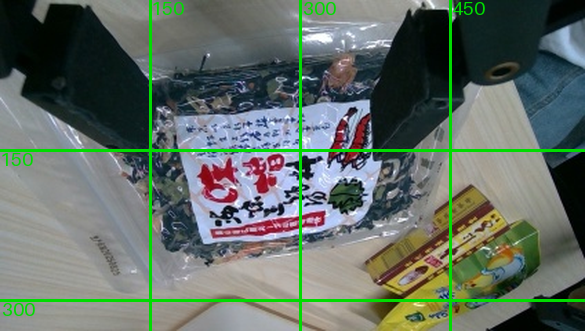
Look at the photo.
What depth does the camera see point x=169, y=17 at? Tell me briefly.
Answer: Looking through the camera, point x=169, y=17 is about 5.1 inches away.
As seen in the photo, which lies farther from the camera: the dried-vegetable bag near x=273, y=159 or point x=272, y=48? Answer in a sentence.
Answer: In terms of distance to the camera, between the dried-vegetable bag near x=273, y=159 and point x=272, y=48 the larger belongs to the dried-vegetable bag near x=273, y=159.
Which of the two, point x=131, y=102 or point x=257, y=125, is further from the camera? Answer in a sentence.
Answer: Of point x=131, y=102 and point x=257, y=125, the one farther from the camera is point x=257, y=125.
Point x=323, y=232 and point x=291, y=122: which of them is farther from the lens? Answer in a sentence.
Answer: Of point x=323, y=232 and point x=291, y=122, the one with the larger depth is point x=323, y=232.
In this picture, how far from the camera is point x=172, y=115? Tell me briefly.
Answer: Point x=172, y=115 appears at a camera distance of 5.7 inches.
